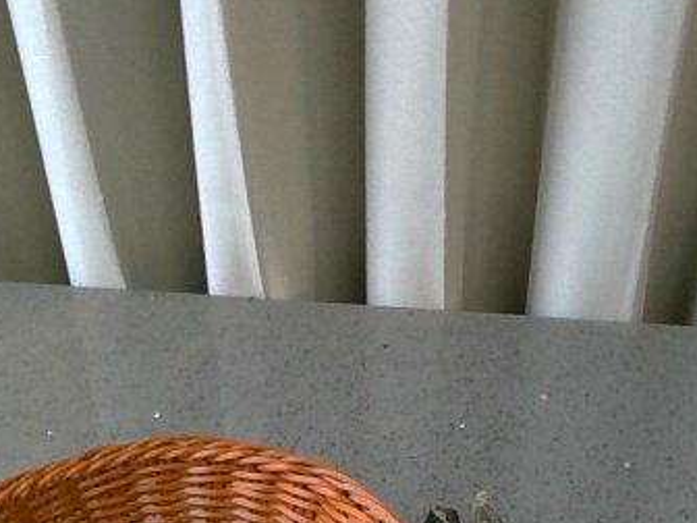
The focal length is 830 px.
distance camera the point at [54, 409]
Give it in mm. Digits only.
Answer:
539
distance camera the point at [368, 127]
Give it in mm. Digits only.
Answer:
586
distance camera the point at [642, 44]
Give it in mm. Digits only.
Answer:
533
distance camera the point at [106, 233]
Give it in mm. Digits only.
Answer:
646
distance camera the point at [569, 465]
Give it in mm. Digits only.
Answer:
479
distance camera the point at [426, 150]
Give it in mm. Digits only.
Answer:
572
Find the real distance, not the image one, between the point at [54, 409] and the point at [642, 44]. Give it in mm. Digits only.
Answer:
444
